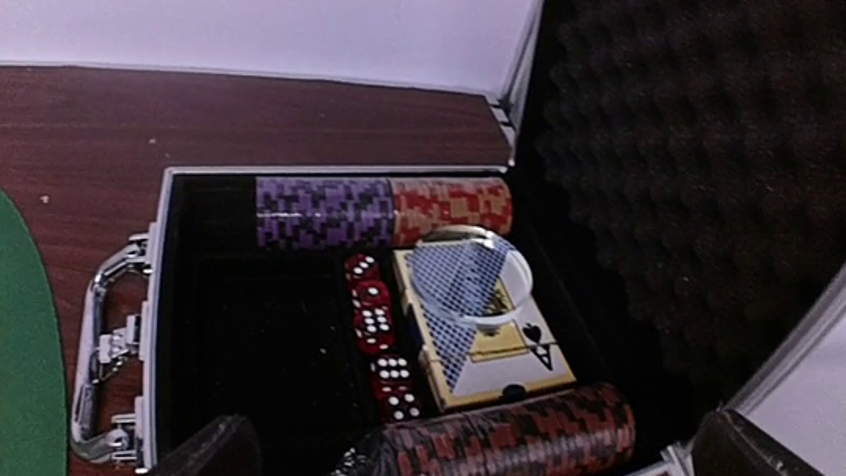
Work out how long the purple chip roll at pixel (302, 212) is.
68 millimeters.
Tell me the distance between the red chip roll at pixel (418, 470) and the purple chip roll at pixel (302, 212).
135 millimeters.
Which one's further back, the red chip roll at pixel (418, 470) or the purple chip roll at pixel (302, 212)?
The purple chip roll.
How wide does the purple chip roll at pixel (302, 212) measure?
35 millimeters.
